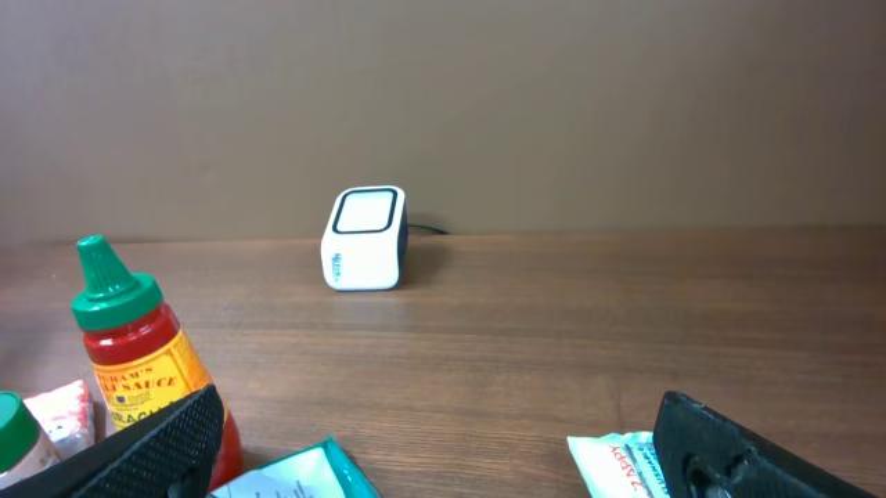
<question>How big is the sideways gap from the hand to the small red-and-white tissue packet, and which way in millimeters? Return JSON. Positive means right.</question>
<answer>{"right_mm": -298}</answer>
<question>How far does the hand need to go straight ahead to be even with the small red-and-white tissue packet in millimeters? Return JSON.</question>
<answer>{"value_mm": 192}</answer>
